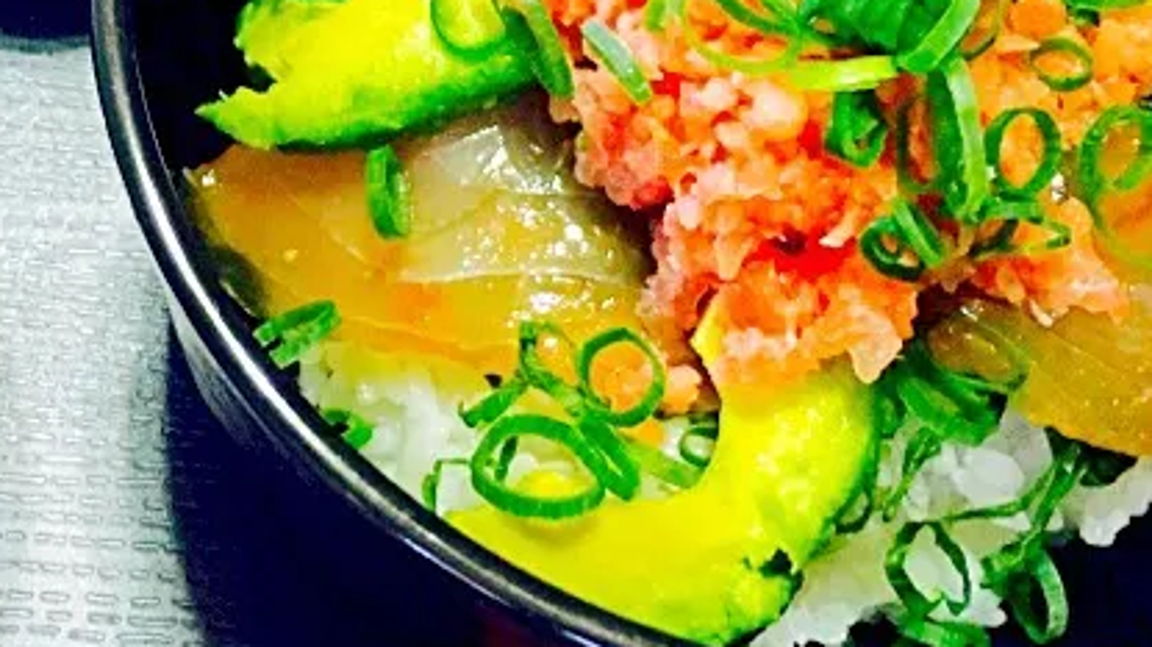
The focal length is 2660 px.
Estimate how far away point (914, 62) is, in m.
0.265
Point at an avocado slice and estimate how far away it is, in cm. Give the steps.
Location: (723, 515)
Opposite edges: (562, 587), (878, 431)
Size in the image = sqrt((878 - 562)**2 + (587 - 431)**2) = 352 px
Real size ~ 3.5 cm
Distance = focal length * real size / size in the image = 2660 * 3.5 / 352 = 26.4 cm
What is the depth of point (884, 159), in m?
0.268
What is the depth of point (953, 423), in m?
0.272
